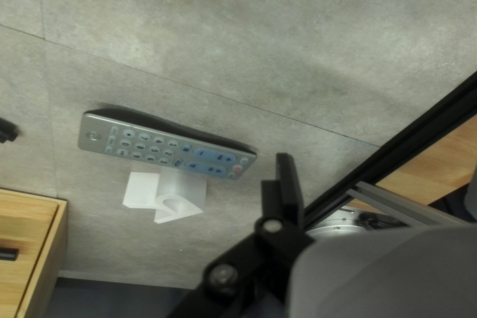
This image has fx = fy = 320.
Along the camera's viewing axis, the remote located at 122,133 is 26.5 centimeters out.
The length of the remote located at 122,133 is about 14.9 centimeters.
From the viewpoint of this photo, the drawer located at 22,218 is 36.9 centimeters away.
